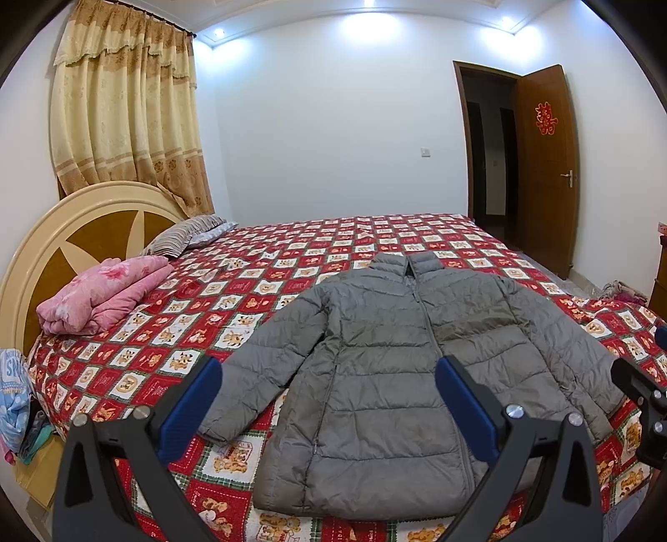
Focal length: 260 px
**Distance of point <512, 129> from the lens (m)? Leave out the unit.**
2.68

**Tell me the distance from the viewpoint to point <267, 149>. Answer in m. Leave out the unit.**
2.22

**So is point <297, 66> further from the camera than 0.82 m, would you say?**
yes

